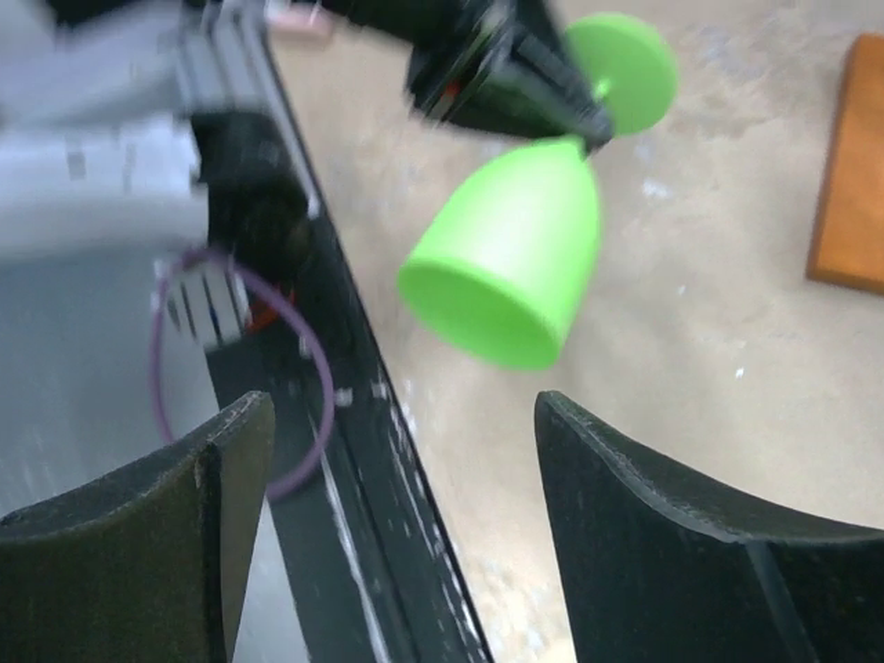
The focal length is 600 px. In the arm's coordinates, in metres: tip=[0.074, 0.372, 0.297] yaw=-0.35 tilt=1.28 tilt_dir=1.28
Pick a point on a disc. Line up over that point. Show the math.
Disc: pixel (620, 49)
Where the gripper would land: (481, 514)
Offset right in the picture ≈ 0.092 m
Offset up in the picture ≈ 0.206 m
Picture right, in the arm's axes = (cos(yaw), sin(yaw)) = (cos(-0.35), sin(-0.35)) = (0.939, -0.343)
Picture up, in the arm's axes = (-sin(yaw), cos(yaw)) = (0.343, 0.939)
Move = offset right × picture right + offset up × picture up = 0.092 × (0.939, -0.343) + 0.206 × (0.343, 0.939) = (0.157, 0.162) m
Goal = tip + move = (0.074, 0.372) + (0.157, 0.162) = (0.231, 0.534) m
Length of the move = √(0.157² + 0.162²) = 0.226 m
Lined up before the move (within 0.02 m)? 0.226 ≥ 0.02, so no
